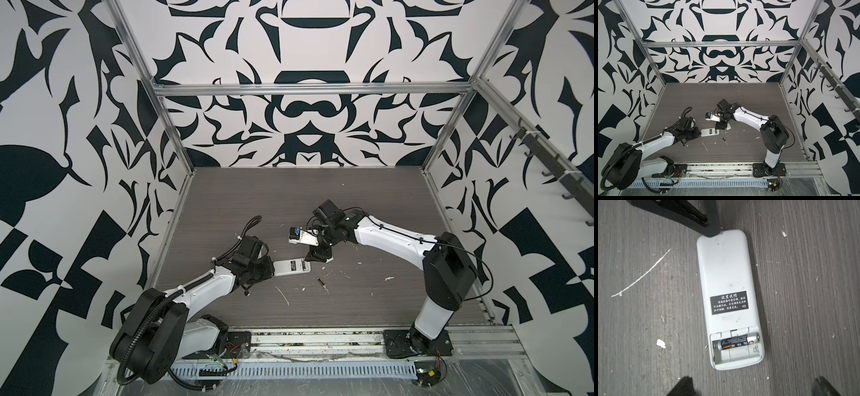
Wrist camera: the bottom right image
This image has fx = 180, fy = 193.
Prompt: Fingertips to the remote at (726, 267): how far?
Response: 11.6 centimeters

